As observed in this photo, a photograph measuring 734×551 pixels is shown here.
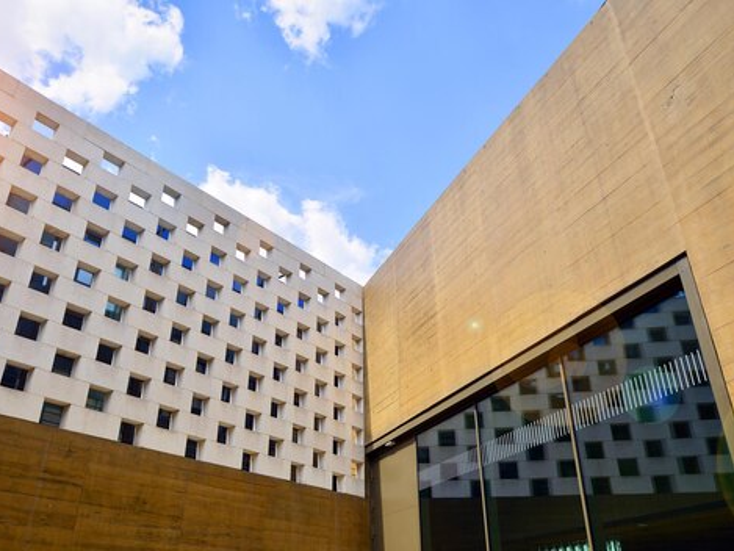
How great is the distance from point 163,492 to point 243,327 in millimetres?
6903

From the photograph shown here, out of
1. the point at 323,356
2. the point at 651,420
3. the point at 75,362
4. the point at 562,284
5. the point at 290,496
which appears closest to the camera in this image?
the point at 651,420

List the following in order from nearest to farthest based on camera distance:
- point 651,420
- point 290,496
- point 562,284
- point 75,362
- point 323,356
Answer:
point 651,420 → point 562,284 → point 75,362 → point 290,496 → point 323,356

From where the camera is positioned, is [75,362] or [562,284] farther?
[75,362]

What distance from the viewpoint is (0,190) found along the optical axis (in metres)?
17.5

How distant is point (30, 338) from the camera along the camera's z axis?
17.1 meters

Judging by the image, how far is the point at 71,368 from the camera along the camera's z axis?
17797 millimetres

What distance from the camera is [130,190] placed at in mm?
21342

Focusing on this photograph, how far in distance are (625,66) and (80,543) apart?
17799 millimetres

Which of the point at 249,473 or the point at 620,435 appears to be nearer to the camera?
the point at 620,435

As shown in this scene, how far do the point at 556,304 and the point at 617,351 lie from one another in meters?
1.97

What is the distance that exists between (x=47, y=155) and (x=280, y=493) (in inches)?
530

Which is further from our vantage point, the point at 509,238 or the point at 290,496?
the point at 290,496

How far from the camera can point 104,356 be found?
18720 millimetres

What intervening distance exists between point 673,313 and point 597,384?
8.34 feet

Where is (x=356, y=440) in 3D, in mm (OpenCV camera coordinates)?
(-449, 6648, 24700)

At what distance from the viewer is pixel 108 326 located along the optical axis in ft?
61.5

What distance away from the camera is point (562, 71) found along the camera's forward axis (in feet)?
54.2

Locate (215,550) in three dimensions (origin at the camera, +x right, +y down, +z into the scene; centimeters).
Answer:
(-456, 824, 1828)

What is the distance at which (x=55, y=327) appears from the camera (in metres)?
17.5

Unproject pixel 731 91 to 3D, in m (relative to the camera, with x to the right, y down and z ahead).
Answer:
(6.67, -3.37, 11.45)

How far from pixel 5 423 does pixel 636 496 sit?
14960 millimetres

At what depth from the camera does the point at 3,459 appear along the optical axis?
15065 millimetres
